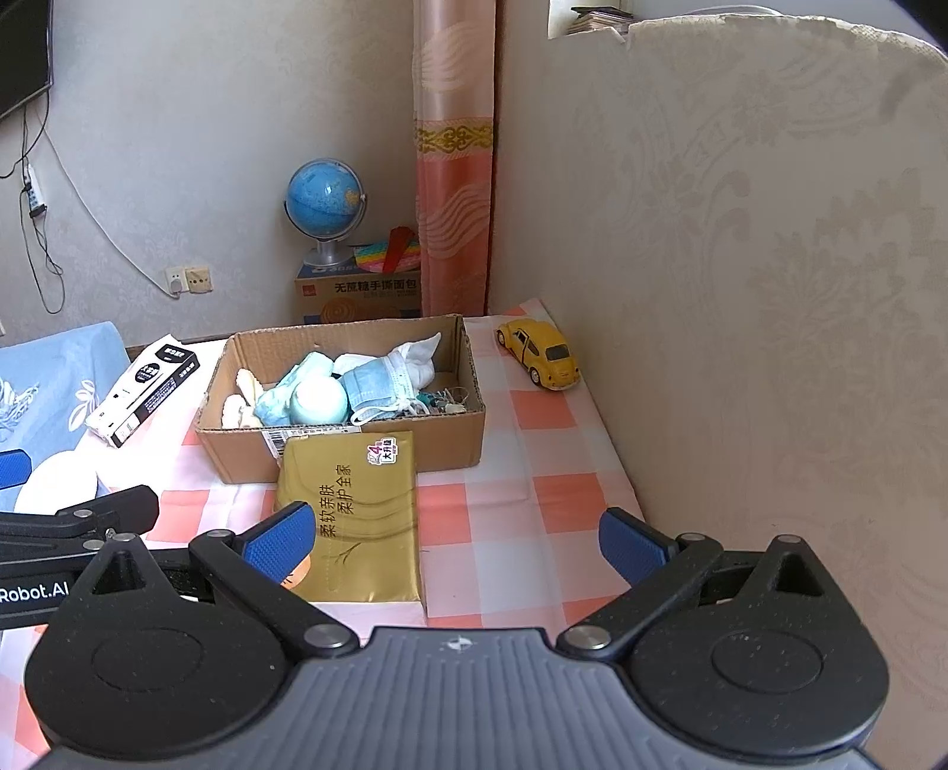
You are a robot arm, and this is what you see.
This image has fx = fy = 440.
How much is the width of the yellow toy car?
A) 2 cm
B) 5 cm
B
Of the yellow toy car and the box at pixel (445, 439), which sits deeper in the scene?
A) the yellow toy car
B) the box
A
